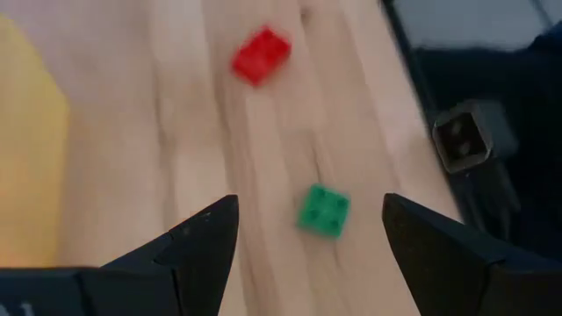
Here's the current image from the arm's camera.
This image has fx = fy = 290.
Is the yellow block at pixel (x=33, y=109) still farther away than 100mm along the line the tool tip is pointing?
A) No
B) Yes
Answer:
A
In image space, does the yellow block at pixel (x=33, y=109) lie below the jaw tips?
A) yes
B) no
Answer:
B
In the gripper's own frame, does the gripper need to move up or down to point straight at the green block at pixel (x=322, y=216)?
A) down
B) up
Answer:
A
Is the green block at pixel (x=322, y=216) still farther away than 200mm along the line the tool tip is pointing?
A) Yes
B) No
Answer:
B
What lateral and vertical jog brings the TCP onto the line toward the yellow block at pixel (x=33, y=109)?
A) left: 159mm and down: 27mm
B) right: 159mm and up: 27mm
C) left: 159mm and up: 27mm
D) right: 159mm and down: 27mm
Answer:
C
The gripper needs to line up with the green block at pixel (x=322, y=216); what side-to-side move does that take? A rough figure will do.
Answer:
right: 17mm
